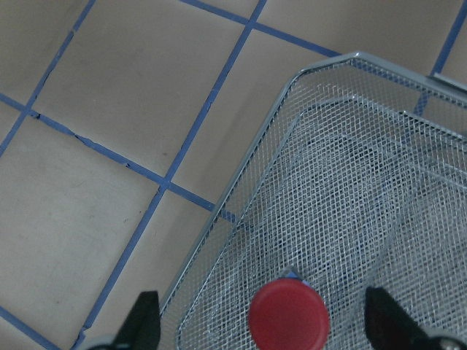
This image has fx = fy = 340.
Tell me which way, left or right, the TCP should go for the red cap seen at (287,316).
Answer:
right
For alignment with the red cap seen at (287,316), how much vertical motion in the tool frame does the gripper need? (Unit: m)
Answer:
down 0.010 meters
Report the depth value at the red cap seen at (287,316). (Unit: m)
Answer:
0.161 meters
